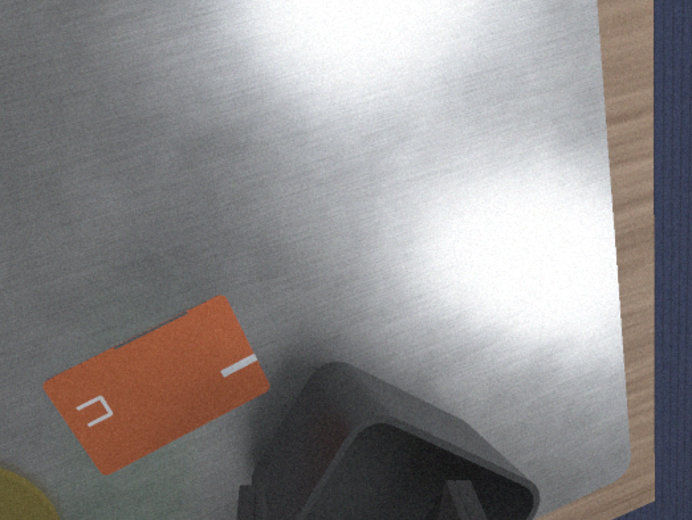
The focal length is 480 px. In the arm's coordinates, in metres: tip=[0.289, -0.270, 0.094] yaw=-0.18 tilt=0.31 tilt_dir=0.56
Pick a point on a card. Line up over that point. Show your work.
Card: pixel (158, 385)
Where the gripper would land: (255, 327)
Gap right in the picture ≈ -0.045 m
Gap up in the picture ≈ -0.021 m
Picture right, in the arm's axes = (cos(yaw), sin(yaw)) = (cos(-0.18), sin(-0.18)) = (0.984, -0.179)
Picture up, in the arm's axes = (-sin(yaw), cos(yaw)) = (0.179, 0.984)
Move = gap right × picture right + gap up × picture up = -0.045 × (0.984, -0.179) + (-0.021) × (0.179, 0.984) = (-0.048, -0.013) m
New position = tip + move = (0.289, -0.270) + (-0.048, -0.013) = (0.241, -0.283) m
Length of the move = √((-0.048)² + (-0.013)²) = 0.050 m
Lined up to begin with (within 0.02 m)? 0.050 ≥ 0.02, so no
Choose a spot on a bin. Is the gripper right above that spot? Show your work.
Bin: pixel (377, 480)
Where the gripper would land: (255, 327)
Gap right in the picture ≈ 0.062 m
Gap up in the picture ≈ -0.091 m
Picture right, in the arm's axes = (cos(yaw), sin(yaw)) = (cos(-0.18), sin(-0.18)) = (0.984, -0.179)
Picture up, in the arm's axes = (-sin(yaw), cos(yaw)) = (0.179, 0.984)
Move = gap right × picture right + gap up × picture up = 0.062 × (0.984, -0.179) + (-0.091) × (0.179, 0.984) = (0.045, -0.101) m
New position = tip + move = (0.289, -0.270) + (0.045, -0.101) = (0.334, -0.371) m
Length of the move = √(0.045² + (-0.101)²) = 0.111 m
Lined up (within 0.02 m)? 0.111 ≥ 0.02, so no
